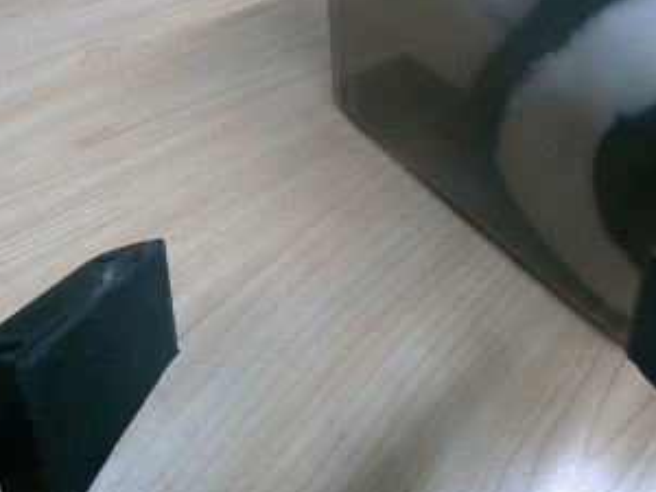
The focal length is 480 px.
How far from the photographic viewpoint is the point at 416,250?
187 millimetres

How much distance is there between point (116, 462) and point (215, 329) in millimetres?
48

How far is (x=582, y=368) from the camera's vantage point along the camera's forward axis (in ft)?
0.525

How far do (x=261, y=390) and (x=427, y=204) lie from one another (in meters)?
0.102

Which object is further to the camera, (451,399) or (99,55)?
(99,55)

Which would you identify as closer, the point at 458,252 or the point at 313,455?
the point at 313,455

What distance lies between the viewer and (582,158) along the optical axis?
0.447ft

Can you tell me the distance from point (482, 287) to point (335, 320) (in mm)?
58

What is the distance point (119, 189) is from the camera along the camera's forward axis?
200 mm

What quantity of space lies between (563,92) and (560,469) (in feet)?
0.369

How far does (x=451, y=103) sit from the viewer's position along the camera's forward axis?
170 millimetres

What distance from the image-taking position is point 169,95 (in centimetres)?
23.6

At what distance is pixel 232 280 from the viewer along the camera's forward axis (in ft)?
0.576

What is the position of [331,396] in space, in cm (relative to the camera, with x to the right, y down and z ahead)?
(0.1, 4.8, 15.2)

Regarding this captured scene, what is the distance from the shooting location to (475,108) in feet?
0.534

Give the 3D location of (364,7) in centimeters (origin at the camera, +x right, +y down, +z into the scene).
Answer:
(1.4, -9.3, 18.3)

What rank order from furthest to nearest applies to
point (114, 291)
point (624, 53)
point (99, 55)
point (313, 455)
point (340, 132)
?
point (99, 55), point (340, 132), point (313, 455), point (624, 53), point (114, 291)

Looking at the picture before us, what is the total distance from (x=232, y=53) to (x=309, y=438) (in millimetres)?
203

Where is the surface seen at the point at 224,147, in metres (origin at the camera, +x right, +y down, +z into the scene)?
(-0.046, -0.044, 0.216)

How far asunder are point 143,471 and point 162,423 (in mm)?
14

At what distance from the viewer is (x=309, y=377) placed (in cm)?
15.5

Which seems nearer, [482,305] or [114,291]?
[114,291]

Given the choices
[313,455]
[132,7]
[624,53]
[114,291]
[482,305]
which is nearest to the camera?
[114,291]
